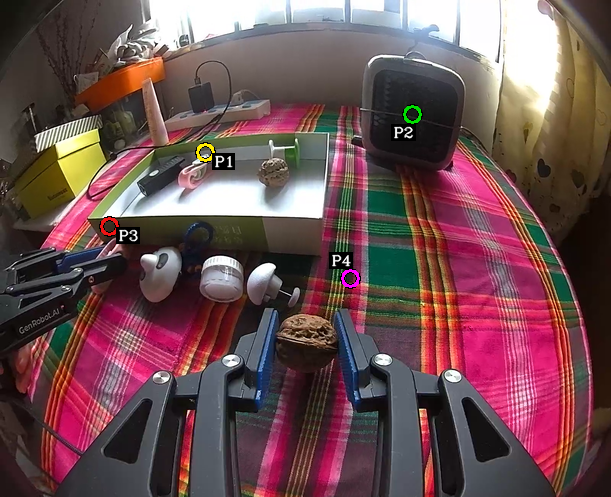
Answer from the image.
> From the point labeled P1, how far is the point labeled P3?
6 inches
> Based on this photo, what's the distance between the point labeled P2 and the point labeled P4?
8 inches
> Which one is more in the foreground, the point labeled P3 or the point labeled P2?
the point labeled P3
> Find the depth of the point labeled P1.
10 inches
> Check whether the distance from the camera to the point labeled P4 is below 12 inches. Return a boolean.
true
